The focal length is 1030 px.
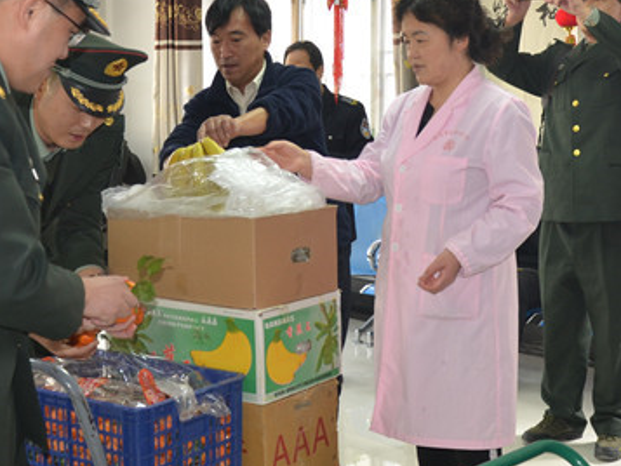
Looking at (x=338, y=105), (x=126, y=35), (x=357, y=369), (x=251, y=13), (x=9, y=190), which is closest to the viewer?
(x=9, y=190)

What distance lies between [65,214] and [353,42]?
5.42m

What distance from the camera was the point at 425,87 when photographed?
110 inches

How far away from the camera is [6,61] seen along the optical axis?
1732 mm

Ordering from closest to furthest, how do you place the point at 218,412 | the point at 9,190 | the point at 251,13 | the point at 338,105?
the point at 9,190, the point at 218,412, the point at 251,13, the point at 338,105

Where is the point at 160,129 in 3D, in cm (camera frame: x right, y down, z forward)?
(-126, -88, 883)

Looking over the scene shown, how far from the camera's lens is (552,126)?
13.7 feet

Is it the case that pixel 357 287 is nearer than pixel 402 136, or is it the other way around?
pixel 402 136

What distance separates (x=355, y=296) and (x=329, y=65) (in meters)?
2.56

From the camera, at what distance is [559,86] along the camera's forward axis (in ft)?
13.6

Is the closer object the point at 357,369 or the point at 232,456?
the point at 232,456

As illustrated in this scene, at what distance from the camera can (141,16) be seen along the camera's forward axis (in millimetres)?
9221

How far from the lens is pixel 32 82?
179 cm

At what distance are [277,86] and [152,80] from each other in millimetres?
6270

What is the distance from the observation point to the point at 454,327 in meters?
2.64

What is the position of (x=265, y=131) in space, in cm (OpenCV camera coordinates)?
(-13, -31, 309)

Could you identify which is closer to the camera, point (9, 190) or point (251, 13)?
point (9, 190)

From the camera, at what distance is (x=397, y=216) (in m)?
2.72

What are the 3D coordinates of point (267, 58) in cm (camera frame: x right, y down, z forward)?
(-14, -56, 327)

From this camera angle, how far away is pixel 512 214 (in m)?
2.55

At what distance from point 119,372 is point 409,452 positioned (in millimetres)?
1931

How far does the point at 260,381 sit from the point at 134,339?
37 cm

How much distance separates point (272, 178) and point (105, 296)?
88 cm
